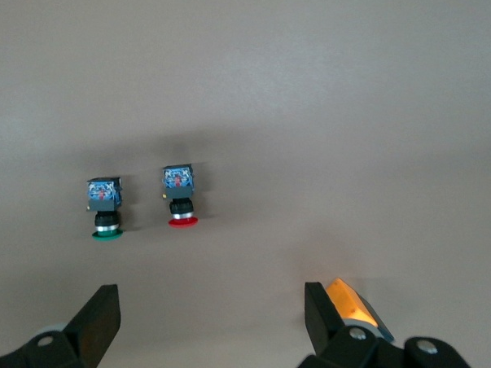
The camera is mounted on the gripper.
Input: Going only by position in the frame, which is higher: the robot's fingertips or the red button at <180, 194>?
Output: the red button at <180, 194>
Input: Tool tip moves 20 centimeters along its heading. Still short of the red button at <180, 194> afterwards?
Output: yes
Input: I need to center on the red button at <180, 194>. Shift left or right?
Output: left
